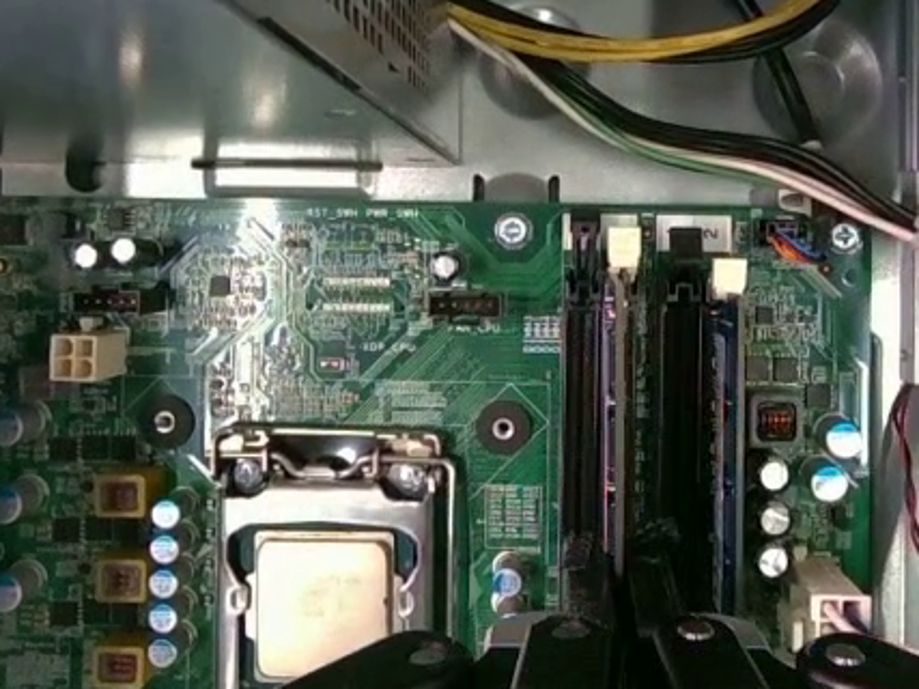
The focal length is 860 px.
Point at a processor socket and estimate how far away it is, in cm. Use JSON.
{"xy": [323, 588], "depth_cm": 18.1}
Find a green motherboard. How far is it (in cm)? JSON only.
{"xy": [95, 362], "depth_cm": 17.7}
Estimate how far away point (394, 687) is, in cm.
9.1
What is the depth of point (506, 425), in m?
0.187
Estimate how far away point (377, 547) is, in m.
0.180
